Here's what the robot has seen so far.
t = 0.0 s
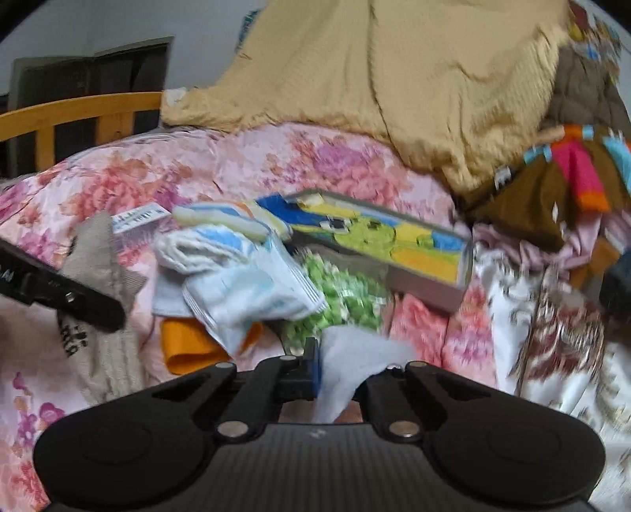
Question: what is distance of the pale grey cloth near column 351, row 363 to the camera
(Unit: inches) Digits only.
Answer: 4.0

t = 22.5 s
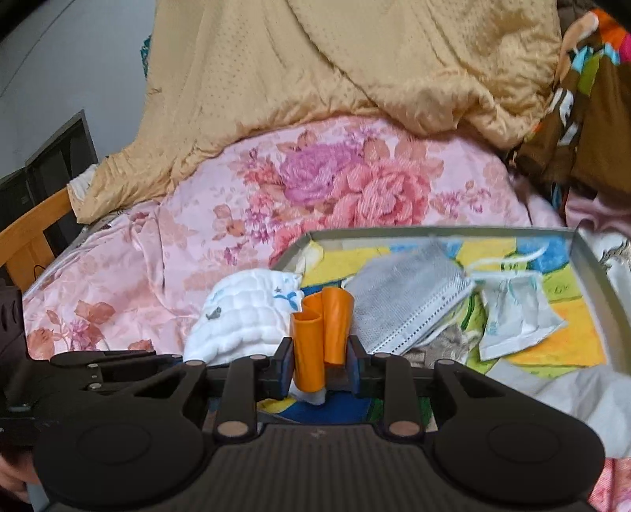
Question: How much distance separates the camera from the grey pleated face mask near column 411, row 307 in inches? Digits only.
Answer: 6.6

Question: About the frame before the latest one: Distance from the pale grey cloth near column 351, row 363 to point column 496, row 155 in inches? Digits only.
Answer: 28.5

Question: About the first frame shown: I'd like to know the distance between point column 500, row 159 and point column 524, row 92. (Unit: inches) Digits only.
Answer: 8.7

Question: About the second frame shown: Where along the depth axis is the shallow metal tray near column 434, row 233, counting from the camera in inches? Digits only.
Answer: 12.7

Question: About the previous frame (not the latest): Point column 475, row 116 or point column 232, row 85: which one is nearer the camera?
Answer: point column 475, row 116

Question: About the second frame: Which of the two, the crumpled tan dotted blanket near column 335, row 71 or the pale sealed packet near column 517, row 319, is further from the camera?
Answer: crumpled tan dotted blanket

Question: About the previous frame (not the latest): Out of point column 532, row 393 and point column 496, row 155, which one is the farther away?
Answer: point column 496, row 155

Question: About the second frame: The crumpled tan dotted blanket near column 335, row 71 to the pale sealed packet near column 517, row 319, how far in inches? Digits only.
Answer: 21.7

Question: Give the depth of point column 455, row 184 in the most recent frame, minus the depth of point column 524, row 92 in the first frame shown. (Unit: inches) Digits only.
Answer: -5.1

